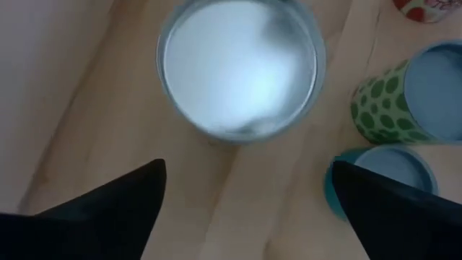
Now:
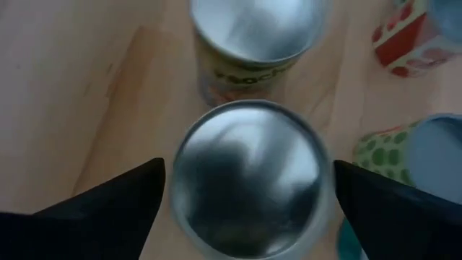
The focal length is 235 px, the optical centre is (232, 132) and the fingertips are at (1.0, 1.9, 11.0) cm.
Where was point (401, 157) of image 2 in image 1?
[399, 83]
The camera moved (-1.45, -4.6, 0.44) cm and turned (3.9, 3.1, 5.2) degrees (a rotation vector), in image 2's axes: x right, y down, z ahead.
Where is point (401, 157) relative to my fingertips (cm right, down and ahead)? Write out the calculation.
In image 1: (399, 83)
Lens distortion: small
With the camera's turn undone = (399, 83) rotated by (-3.9, -3.1, -5.2) degrees = (374, 87)
Disparity in y = 87 − 157 = -70 px
Pixels from centre = 87 − 132 = -45 px
Depth = (focal length × move down − pixels from centre × move ahead) / disparity = (235 × (-4.6) − (-45) × 0.44) / (-70) = (-1081 − (-19.8)) / (-70) = -1061.2 / (-70) = 15.2 cm
Right of the camera = (x − centre x) × depth / focal length = (401 − 232) × 15.2 / 235 = 10.9 cm
Down from the camera = (y − centre y) × depth / focal length = (157 − 132) × 15.2 / 235 = 1.6 cm
Offset = (right, down, depth) − fingertips = (10.9, 1.6, 15.2) − (1.0, 1.9, 11.0) = (9.9, -0.3, 4.2) cm
Between the fingers? no
